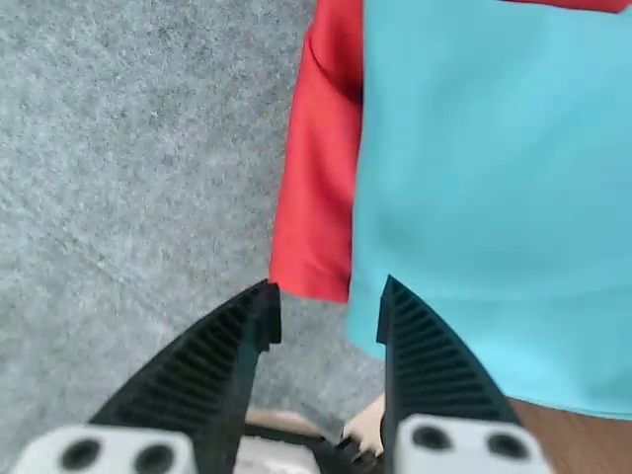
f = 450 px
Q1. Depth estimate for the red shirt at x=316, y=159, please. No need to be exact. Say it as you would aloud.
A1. eighteen centimetres

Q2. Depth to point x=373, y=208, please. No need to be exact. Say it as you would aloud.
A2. nineteen centimetres

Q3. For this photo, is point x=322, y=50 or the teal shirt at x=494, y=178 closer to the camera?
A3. point x=322, y=50

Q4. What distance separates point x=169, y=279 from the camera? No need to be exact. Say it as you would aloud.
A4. twenty-four centimetres

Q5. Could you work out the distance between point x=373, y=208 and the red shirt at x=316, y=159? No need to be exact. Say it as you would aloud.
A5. three centimetres

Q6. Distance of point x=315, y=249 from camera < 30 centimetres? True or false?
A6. true

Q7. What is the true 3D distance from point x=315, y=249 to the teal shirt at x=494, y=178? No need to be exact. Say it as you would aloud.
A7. eight centimetres

